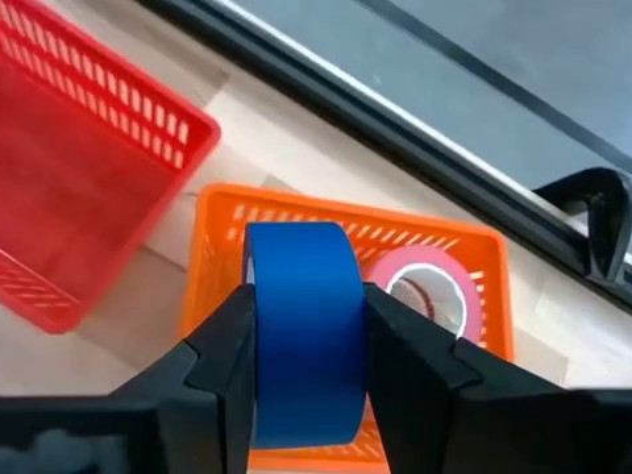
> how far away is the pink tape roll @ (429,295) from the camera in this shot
roughly 0.210 m
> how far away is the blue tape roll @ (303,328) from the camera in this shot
roughly 0.090 m
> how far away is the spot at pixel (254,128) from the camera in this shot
roughly 0.264 m
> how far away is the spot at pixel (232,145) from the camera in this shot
roughly 0.256 m
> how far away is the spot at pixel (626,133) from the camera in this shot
roughly 1.620 m
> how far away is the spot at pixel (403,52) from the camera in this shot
roughly 1.331 m
